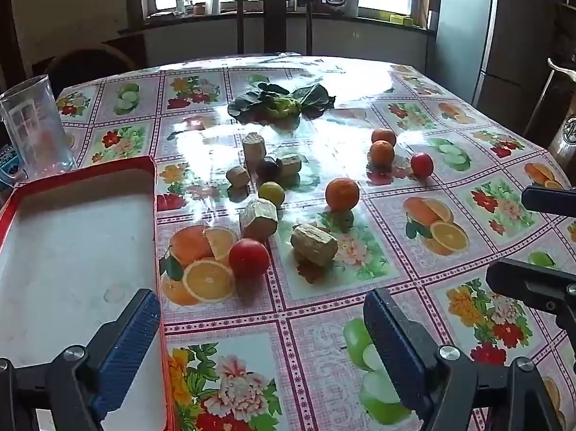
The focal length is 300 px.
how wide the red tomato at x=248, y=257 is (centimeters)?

~3.2 cm

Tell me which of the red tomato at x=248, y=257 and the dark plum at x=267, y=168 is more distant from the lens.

the dark plum

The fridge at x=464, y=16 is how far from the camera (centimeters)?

~106.9 cm

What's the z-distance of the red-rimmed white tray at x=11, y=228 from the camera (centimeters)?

~26.8 cm

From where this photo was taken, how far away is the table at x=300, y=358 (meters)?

~0.189 m

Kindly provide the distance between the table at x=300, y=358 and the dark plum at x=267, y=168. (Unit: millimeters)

~210 mm

